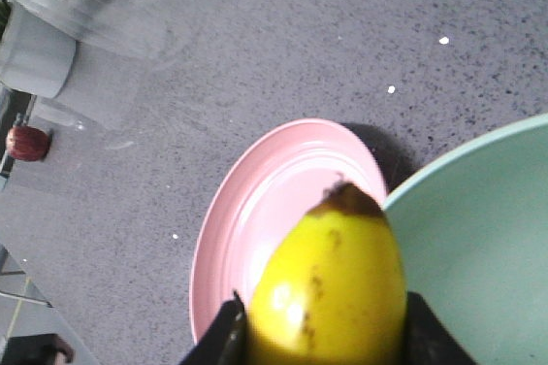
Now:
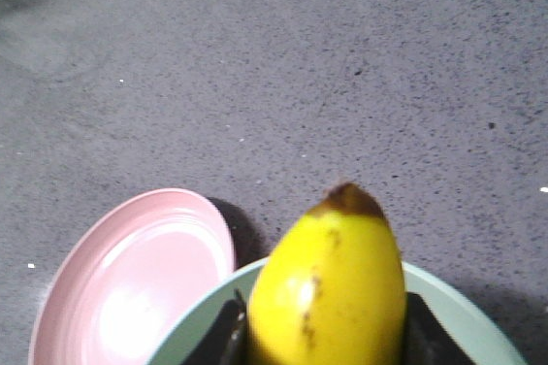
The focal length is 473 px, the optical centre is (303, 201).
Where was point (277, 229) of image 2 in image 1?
[429, 138]
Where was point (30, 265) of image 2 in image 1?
[174, 236]
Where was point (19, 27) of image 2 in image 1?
[114, 14]
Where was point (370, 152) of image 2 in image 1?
[540, 6]
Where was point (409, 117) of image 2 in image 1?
out of view
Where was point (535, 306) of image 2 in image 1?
out of view
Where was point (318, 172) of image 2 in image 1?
[469, 54]
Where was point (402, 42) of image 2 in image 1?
out of view
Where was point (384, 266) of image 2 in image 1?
moved
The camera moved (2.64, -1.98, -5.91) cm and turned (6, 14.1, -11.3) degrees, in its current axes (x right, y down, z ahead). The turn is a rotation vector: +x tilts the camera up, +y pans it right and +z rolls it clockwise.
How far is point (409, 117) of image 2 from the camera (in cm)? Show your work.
Match in image 1: out of view, so can't triangulate
Depth by eye ≈ 35.4 cm
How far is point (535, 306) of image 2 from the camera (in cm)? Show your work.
Match in image 1: out of view, so can't triangulate
Depth by eye ≈ 25.5 cm
